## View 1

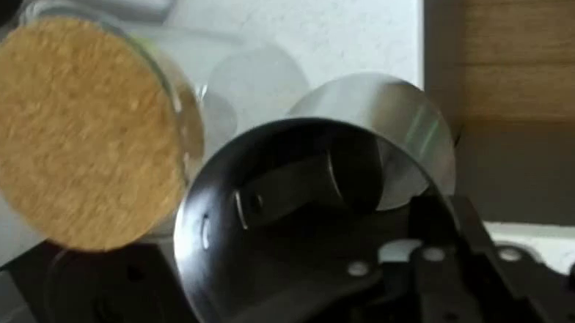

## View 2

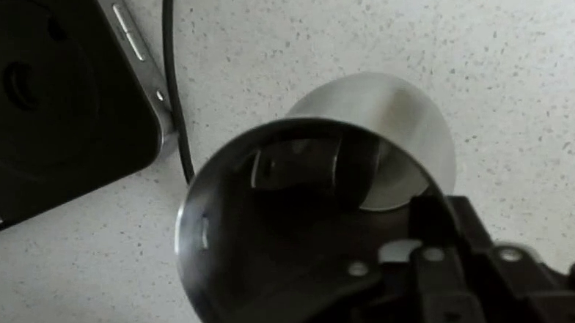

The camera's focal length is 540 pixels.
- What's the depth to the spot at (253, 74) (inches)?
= 14.9
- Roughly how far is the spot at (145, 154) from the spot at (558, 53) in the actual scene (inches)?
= 10.8
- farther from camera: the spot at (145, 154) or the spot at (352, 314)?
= spot at (145, 154)
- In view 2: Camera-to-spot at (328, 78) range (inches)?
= 14.2
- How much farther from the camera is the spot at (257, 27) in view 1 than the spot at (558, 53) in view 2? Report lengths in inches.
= 5.5
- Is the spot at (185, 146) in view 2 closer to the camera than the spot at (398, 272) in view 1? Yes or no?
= no
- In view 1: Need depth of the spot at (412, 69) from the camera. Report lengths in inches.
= 16.0
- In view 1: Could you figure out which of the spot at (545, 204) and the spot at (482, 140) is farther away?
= spot at (482, 140)
